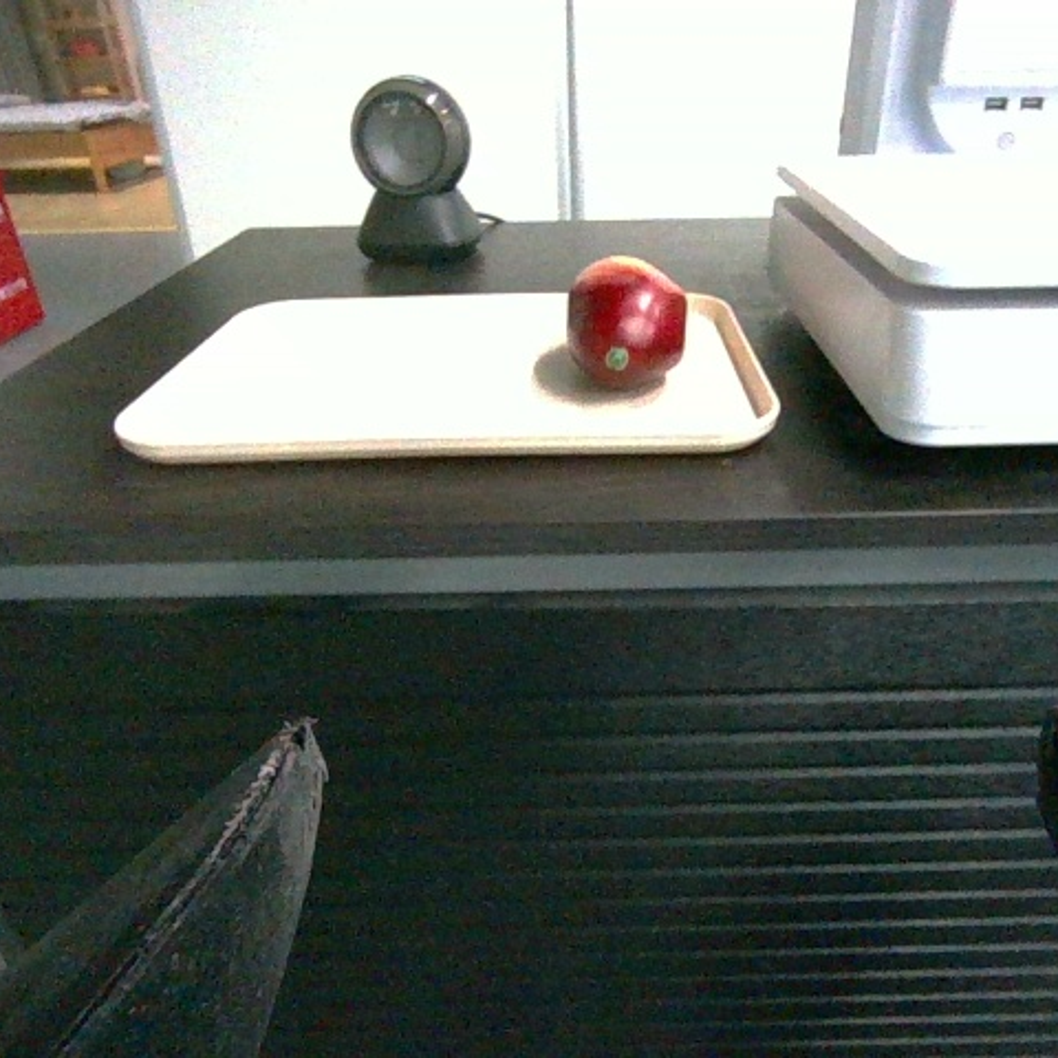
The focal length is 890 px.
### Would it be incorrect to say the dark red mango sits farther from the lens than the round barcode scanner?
Yes.

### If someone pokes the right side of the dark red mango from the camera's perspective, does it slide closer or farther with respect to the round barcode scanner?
Closer.

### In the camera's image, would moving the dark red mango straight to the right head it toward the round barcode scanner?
No.

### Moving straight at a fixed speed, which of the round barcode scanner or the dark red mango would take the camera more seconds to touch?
The round barcode scanner.

